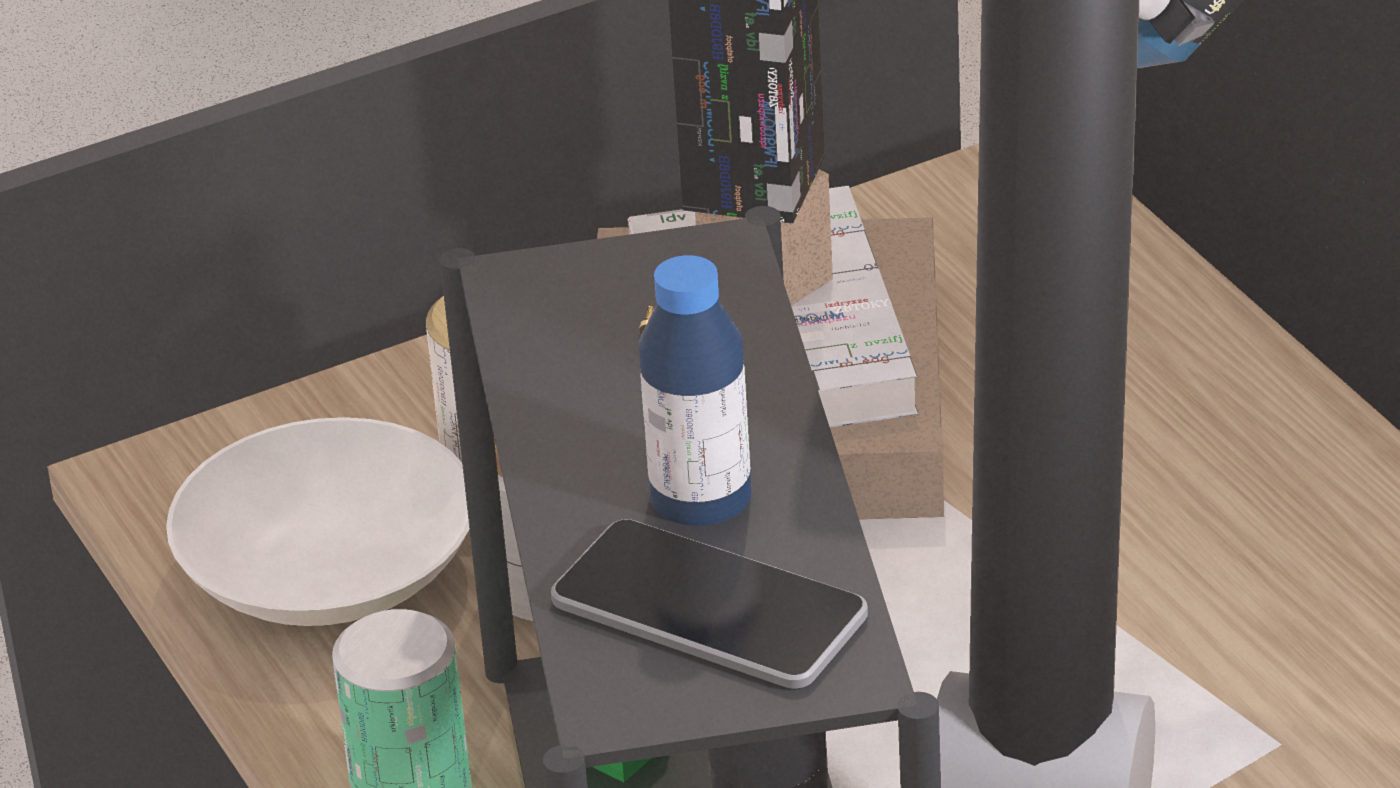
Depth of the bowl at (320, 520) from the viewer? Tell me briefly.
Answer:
Roughly 2.58 m.
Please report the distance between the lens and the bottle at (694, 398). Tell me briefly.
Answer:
Estimated at 2.05 m.
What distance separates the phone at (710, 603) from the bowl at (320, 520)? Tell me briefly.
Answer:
About 0.59 m.
